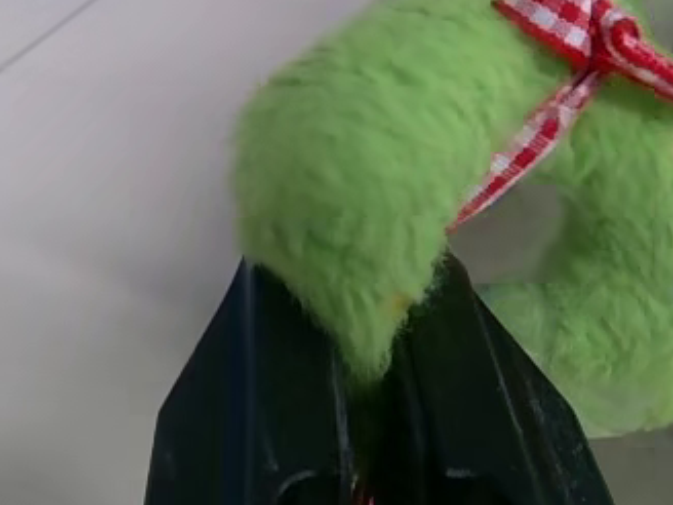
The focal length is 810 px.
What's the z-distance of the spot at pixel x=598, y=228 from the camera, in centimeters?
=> around 8.7 centimeters
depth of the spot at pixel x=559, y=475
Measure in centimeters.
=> around 6.5 centimeters
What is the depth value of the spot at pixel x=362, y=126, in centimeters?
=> around 6.7 centimeters
